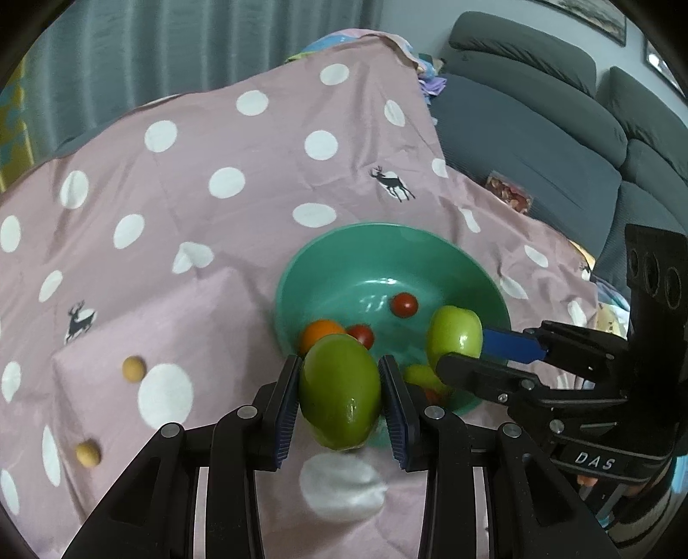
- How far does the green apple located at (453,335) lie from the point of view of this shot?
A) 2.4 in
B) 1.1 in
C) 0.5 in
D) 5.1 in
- D
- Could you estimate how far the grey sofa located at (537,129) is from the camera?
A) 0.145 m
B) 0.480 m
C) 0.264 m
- B
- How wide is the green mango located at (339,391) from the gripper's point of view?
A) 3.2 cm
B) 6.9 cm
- A
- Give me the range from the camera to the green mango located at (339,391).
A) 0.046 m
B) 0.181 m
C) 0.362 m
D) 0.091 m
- D
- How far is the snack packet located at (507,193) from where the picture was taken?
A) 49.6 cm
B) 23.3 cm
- A
